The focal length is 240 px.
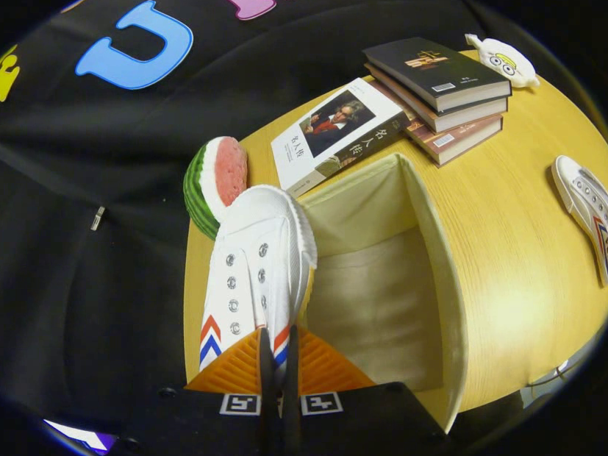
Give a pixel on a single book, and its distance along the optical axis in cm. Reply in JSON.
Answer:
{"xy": [337, 136], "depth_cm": 38.1}

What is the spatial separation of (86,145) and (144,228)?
458 millimetres

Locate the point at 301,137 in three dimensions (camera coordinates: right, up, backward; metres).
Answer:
(-0.001, 0.204, -0.443)

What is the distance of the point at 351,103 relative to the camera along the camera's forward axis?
0.383m

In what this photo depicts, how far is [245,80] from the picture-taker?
0.540 m

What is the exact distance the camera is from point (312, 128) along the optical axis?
0.430m

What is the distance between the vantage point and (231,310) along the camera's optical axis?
145 millimetres

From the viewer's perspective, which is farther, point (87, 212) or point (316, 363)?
point (87, 212)

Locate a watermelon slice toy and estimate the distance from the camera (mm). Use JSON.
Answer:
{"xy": [215, 184], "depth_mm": 427}

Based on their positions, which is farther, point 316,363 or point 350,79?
point 350,79

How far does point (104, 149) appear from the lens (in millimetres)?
558

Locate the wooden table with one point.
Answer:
(509, 202)

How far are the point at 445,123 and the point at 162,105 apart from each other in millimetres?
706

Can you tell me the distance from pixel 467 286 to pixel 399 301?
0.319 feet

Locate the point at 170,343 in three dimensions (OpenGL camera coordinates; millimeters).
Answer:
(-505, -515, -723)

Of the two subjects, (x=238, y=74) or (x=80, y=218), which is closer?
(x=238, y=74)

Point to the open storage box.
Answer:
(436,254)

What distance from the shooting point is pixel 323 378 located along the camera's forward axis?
84 mm

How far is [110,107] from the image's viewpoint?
1.491ft

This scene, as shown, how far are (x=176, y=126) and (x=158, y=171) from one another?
0.221 meters

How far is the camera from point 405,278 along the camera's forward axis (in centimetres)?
29.7
